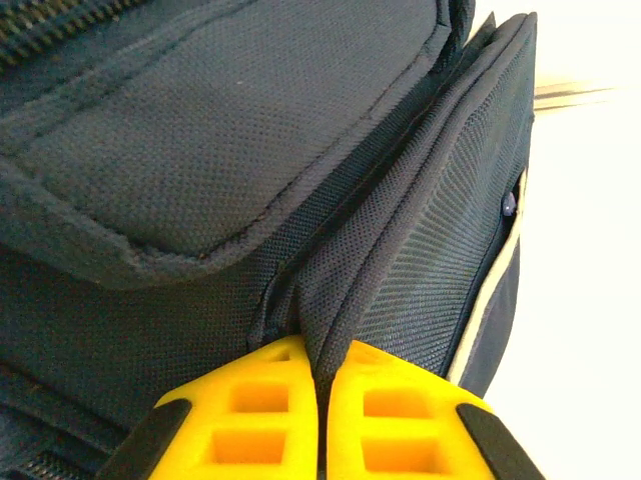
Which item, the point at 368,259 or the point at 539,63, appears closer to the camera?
the point at 368,259

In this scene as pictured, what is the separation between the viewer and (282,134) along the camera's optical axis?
0.236 feet

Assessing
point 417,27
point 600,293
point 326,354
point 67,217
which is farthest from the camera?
point 600,293

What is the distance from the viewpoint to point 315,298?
8.3 cm

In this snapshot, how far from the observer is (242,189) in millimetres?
68

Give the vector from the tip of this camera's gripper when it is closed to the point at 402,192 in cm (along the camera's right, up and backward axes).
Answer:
(2.0, 4.1, -0.2)

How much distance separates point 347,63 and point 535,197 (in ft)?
2.082

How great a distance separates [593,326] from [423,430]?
617mm

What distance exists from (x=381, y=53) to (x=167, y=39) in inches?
1.96

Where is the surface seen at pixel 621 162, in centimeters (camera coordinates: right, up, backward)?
(44.3, 11.1, -56.8)

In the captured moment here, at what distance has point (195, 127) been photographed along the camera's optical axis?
0.208 ft

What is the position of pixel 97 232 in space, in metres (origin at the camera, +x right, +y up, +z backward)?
(-0.032, 0.001, -0.057)

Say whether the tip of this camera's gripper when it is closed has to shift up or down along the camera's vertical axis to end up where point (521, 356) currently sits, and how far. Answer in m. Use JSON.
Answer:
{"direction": "down", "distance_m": 0.146}

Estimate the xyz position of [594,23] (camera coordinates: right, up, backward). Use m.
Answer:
(0.333, 0.260, -0.470)

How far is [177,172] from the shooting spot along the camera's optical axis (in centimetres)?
6.2

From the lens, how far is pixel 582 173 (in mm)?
592

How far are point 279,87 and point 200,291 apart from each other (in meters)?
0.047

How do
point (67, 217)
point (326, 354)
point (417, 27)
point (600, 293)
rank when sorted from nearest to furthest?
point (67, 217) → point (326, 354) → point (417, 27) → point (600, 293)

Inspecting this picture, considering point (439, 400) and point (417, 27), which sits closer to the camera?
point (439, 400)

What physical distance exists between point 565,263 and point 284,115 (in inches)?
24.80

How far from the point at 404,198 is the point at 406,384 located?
4.6 cm

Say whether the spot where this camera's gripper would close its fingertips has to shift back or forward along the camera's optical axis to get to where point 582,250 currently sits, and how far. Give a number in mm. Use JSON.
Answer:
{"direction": "forward", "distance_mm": 474}

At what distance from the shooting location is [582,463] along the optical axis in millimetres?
515

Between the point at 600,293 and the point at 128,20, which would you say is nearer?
the point at 128,20

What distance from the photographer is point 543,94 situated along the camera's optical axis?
0.627m

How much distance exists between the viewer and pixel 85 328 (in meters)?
0.083

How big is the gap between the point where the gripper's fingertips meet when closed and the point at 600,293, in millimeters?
601
